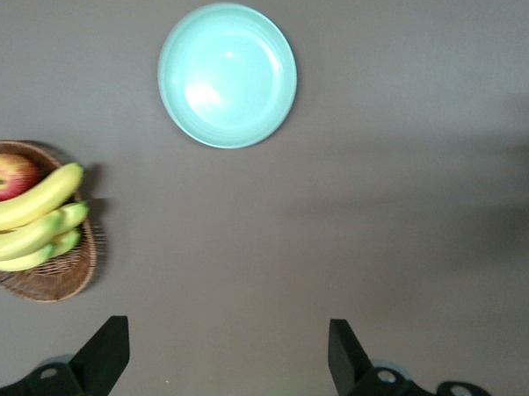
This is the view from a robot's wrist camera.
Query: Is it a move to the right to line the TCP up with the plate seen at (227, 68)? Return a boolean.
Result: false
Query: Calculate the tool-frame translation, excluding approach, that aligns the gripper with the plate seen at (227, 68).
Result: left by 1.0 inches, up by 9.6 inches
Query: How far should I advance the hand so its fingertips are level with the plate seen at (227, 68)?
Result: ~14.4 inches
